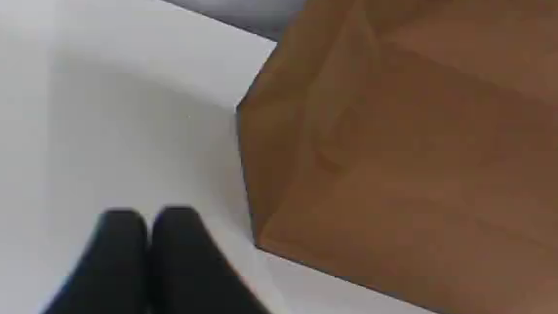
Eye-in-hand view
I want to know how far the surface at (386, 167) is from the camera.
50.2 cm

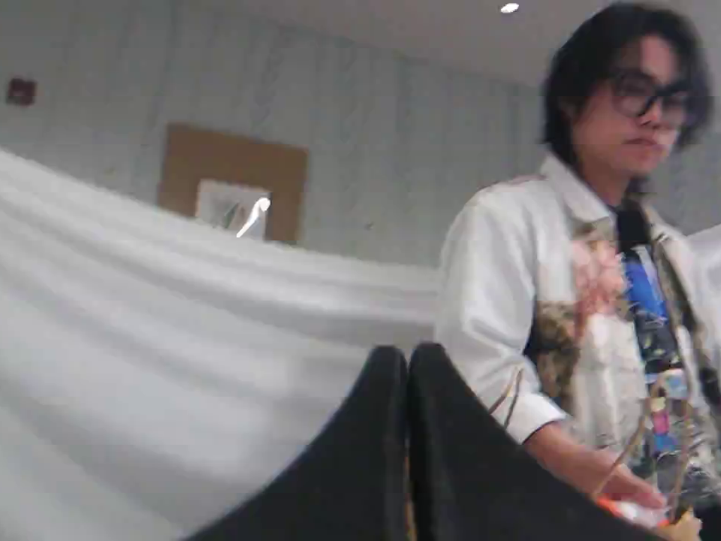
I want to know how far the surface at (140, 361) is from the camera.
111.6 cm

